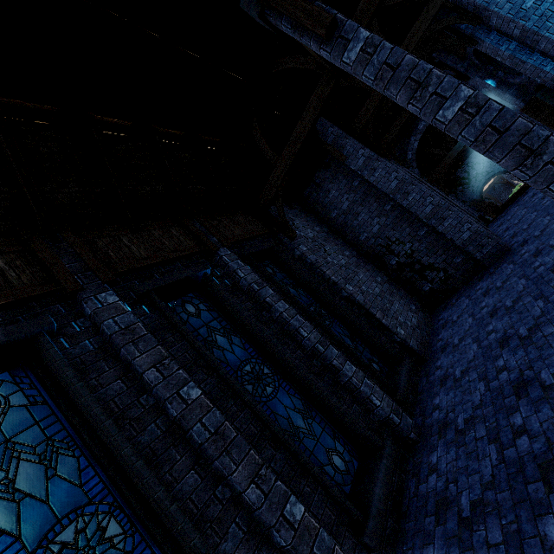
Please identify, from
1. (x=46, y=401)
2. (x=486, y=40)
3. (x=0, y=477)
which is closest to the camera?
(x=0, y=477)

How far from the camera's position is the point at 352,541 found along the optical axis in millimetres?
3721

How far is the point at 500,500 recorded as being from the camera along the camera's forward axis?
10.6ft

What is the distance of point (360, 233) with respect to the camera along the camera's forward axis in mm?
11367

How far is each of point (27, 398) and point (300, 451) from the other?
3646 mm

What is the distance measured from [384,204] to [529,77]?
278 inches

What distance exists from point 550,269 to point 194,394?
768 centimetres

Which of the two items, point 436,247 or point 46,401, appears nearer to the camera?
point 46,401

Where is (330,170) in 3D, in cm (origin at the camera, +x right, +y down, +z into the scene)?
(217, -435, 1127)

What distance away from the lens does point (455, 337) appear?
24.4 feet

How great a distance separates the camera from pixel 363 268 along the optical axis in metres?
10.5

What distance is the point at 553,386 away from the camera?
3.78 m

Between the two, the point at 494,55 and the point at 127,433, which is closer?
the point at 127,433

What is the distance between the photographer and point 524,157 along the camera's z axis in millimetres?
3418

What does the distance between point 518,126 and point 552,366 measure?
11.1ft

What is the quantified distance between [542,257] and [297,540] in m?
8.01

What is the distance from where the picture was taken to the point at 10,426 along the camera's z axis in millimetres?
3094

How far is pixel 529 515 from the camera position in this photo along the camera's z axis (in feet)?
9.40

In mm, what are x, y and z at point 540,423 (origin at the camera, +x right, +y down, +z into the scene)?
(3358, 1869, 3529)

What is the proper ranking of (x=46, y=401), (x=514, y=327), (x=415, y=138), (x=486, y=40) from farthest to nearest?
1. (x=415, y=138)
2. (x=486, y=40)
3. (x=514, y=327)
4. (x=46, y=401)

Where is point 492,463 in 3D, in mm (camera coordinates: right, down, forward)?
(2854, 2475, 3676)

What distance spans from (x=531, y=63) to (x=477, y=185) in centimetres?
1683
